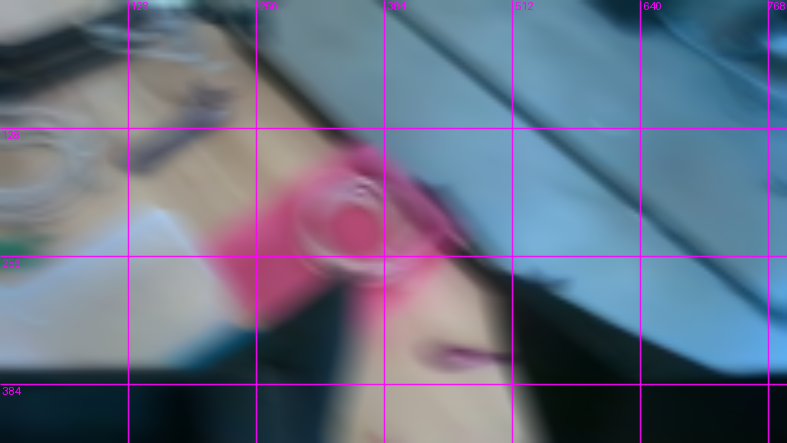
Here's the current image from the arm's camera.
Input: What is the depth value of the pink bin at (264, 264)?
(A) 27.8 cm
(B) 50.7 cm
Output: (B) 50.7 cm
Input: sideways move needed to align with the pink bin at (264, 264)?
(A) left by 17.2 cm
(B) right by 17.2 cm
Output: (A) left by 17.2 cm
